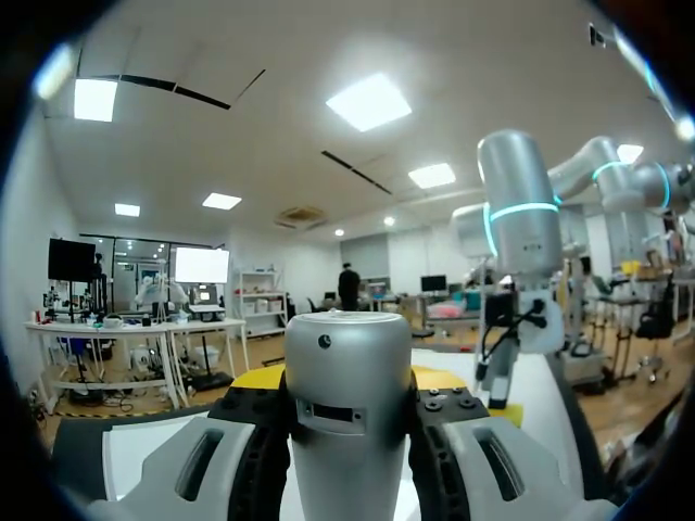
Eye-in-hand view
> How far would I have to move to get from point (204, 163) to point (490, 198) in a straight line? [metres] Format: JSON
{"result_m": 3.17}
> How far would I have to move to get from point (417, 278) to point (391, 191) in a straight line? [metres] Format: JSON
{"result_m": 2.51}
> How far would I have to move to get from point (368, 150) to point (501, 308) in a straight line? [metres] Format: JSON
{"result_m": 2.76}
> Give me the range from the camera to point (490, 198). [metres] Format: JSON
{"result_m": 0.25}
> Point (391, 191) is how far from the camera? [metres] Format: JSON
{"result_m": 3.78}
> Find the distance between point (501, 308) and the camera. [metres] Format: JSON
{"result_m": 0.23}
> Find out if point (382, 179) is farther than 5 metres from the camera
Format: JSON
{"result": false}
> Is point (368, 150) at a shallower depth than point (417, 278)? Format: JSON
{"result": true}
